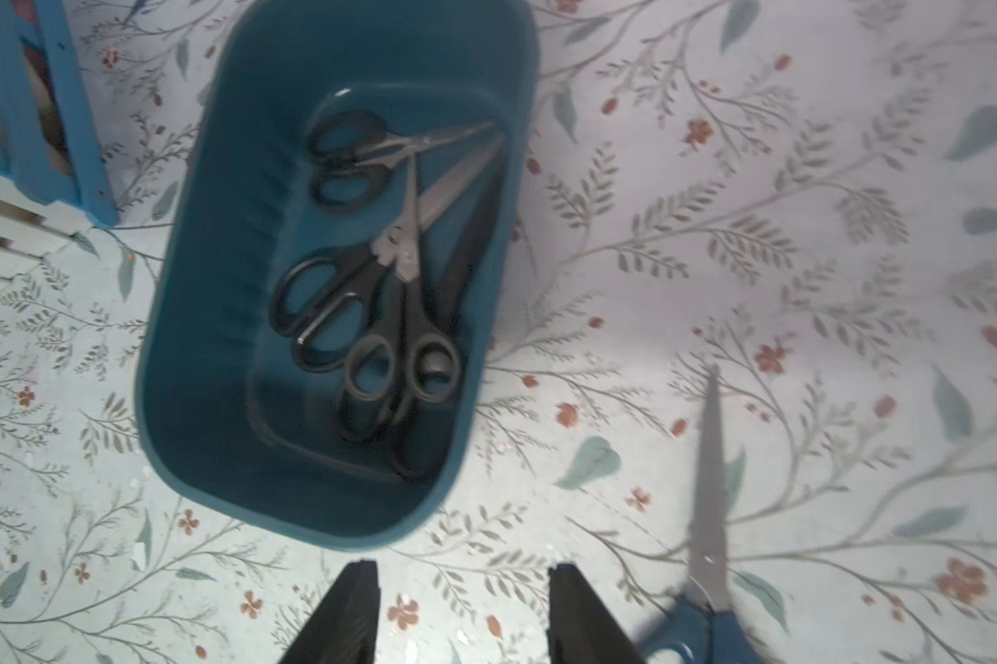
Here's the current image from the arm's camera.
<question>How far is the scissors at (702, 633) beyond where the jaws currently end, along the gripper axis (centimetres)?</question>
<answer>5 cm</answer>
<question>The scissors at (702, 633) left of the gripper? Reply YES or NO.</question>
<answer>NO</answer>
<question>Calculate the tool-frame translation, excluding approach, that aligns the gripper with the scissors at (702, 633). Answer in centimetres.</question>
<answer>11 cm right; 10 cm down</answer>
